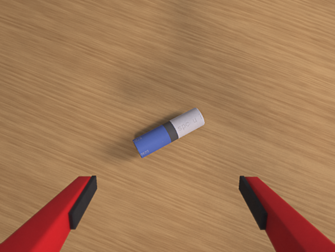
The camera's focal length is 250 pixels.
Q: Need depth of the battery at (168, 132) from the camera. Give it in inches. A rough figure will do.
A: 9 inches.
Q: What depth does the camera see the point at (39, 159) at in inches? A rough figure will do.
A: 9 inches.
Q: From the camera's point of view, which is nearer: the point at (138, 234) or the point at (218, 79)?
A: The point at (138, 234).
Q: how far away is the point at (142, 54) from the camera in this shot
Give it in inches. A rough figure will do.
A: 10 inches.
Q: Distance, the point at (138, 234) to the battery at (168, 132) in inches? A rough figure will do.
A: 4 inches.
